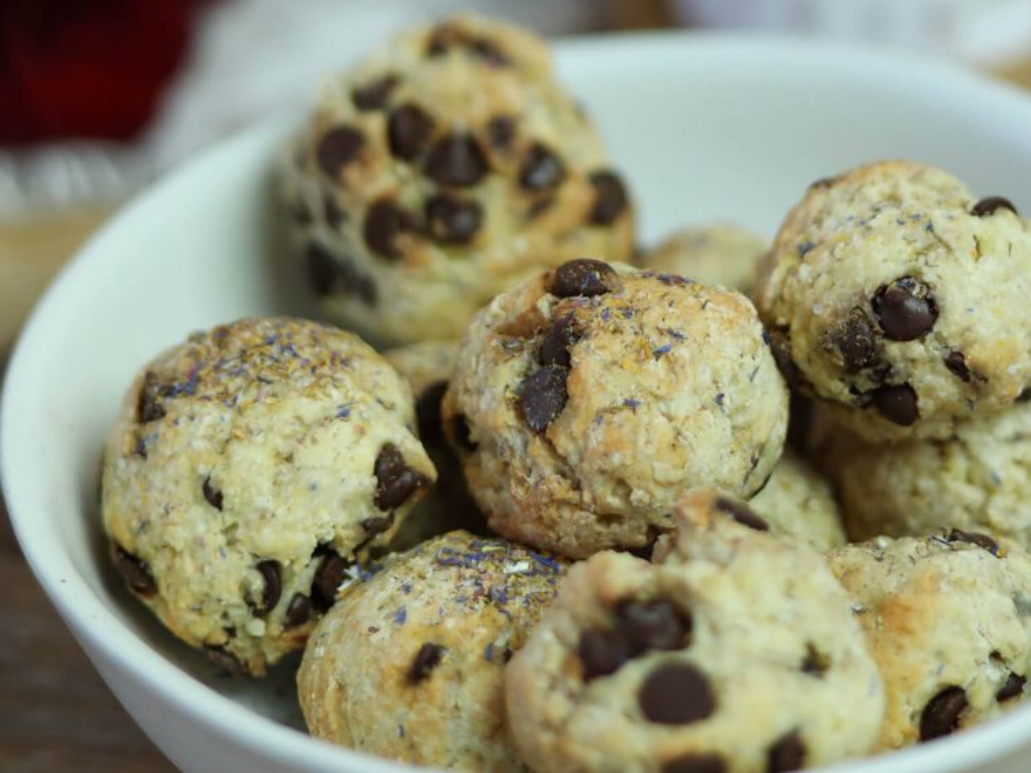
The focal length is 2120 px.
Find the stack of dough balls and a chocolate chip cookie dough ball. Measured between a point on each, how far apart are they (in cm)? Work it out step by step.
Stack of dough balls: at (621, 452), depth ≈ 25.1 cm
Chocolate chip cookie dough ball: at (695, 662), depth ≈ 22.4 cm
Gap in the image plane ≈ 2.3 cm
Depth gap = 25.1 - 22.4 = 2.7 cm
Straight-line distance = sqrt(gap in the image plane^2 + depth gap^2) = sqrt(2.3^2 + 2.7^2) = 3.5 cm
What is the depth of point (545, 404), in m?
0.26
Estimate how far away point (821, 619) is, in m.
0.23
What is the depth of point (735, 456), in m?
0.26
